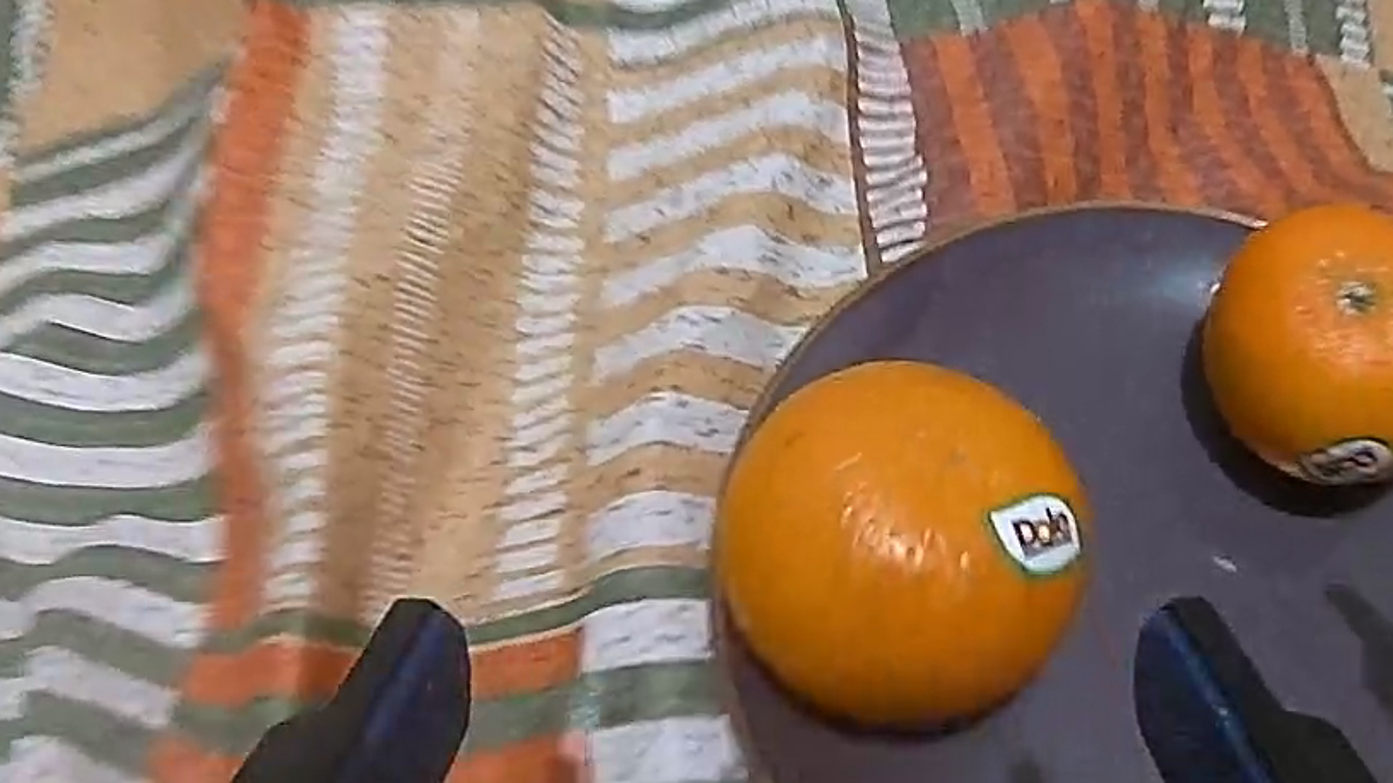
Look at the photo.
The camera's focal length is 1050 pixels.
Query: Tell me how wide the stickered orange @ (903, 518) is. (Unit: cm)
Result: Approximately 6.3 centimeters
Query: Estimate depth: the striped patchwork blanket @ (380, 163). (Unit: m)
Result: Approximately 0.261 meters
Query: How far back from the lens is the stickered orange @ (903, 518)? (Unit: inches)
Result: Approximately 6.6 inches
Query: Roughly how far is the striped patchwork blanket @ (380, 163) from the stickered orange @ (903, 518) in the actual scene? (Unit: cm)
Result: Approximately 17.6 centimeters
